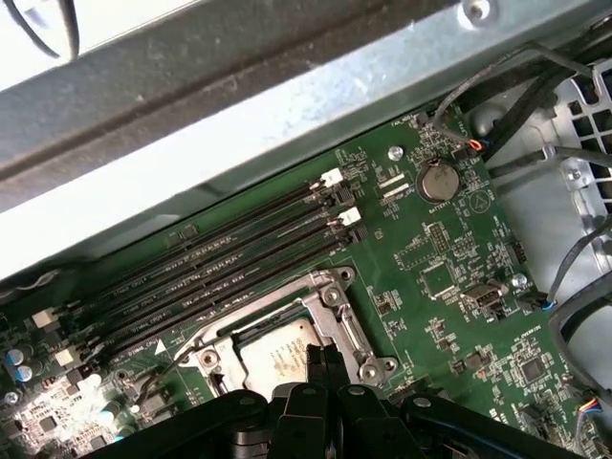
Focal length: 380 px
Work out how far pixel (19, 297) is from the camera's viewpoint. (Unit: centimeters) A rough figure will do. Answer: 19 centimeters.
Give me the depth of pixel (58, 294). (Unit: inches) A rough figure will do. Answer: 7 inches.
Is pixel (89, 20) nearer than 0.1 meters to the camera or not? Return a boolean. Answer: False
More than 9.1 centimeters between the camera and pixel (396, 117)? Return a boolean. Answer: True
